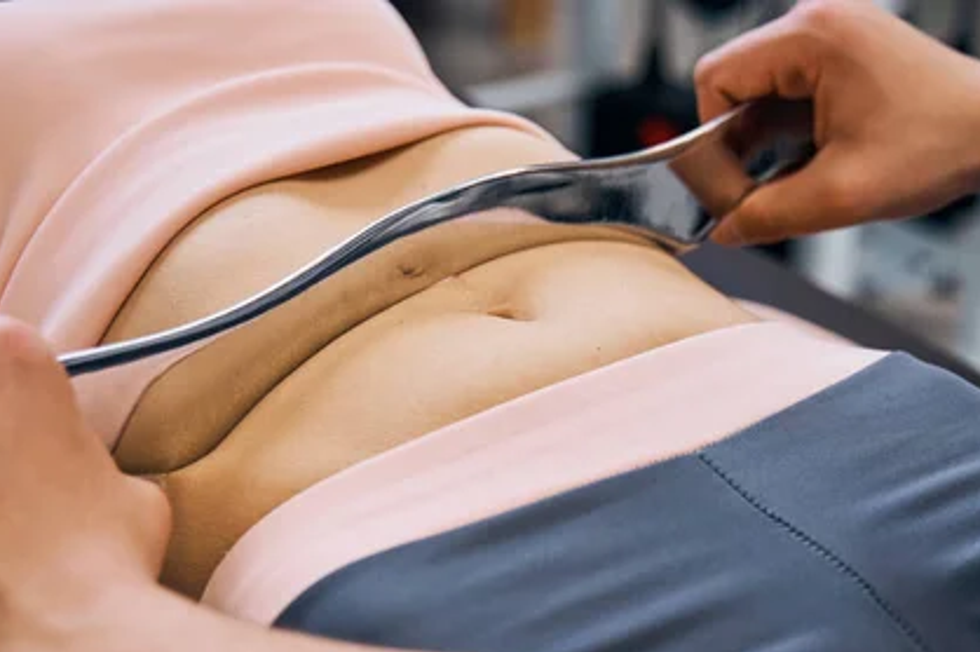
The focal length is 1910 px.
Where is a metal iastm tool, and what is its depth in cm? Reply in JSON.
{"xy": [552, 198], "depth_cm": 76.7}
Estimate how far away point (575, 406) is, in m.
0.69
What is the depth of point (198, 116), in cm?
82.1
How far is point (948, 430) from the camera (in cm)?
68.1
